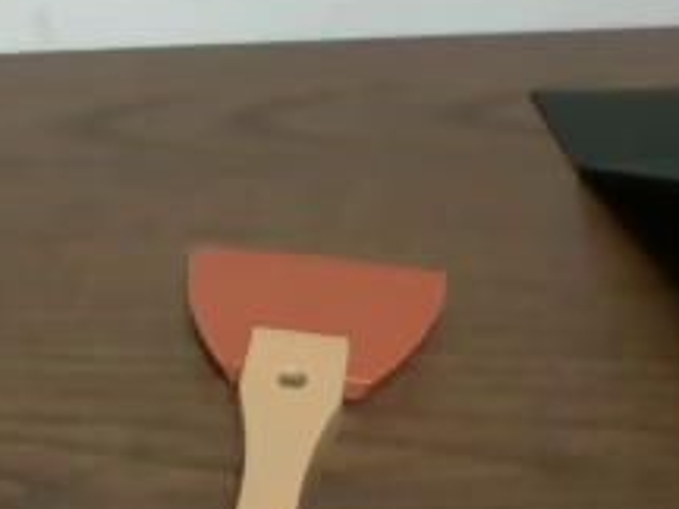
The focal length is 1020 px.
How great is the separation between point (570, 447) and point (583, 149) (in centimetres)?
20.4

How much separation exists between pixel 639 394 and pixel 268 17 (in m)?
0.329

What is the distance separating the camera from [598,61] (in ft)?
1.990

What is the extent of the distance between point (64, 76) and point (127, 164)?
115mm

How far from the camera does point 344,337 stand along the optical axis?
36.0cm

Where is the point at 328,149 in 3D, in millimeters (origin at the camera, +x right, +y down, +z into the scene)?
(-7, -52, 509)

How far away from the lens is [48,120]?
52.2 cm

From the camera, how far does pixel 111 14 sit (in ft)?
1.931

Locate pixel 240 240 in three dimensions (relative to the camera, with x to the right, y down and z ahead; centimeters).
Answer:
(-4.3, -0.6, 43.9)

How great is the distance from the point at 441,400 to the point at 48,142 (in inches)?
9.84

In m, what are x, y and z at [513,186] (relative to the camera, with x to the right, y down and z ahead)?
(0.076, -0.031, 0.489)

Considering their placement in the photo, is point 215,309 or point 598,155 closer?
point 215,309

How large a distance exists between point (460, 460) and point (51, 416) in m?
0.135

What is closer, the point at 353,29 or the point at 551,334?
the point at 551,334

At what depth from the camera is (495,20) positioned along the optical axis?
632mm

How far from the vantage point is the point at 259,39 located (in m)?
0.613

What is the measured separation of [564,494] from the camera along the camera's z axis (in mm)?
335

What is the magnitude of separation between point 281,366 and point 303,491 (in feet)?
0.140

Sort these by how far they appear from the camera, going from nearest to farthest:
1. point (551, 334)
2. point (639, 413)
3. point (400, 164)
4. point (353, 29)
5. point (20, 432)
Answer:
point (20, 432) < point (639, 413) < point (551, 334) < point (400, 164) < point (353, 29)

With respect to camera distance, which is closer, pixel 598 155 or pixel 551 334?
pixel 551 334

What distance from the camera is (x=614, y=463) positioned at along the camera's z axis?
347 millimetres

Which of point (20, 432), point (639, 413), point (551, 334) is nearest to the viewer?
point (20, 432)

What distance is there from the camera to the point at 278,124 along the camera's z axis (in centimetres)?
52.9
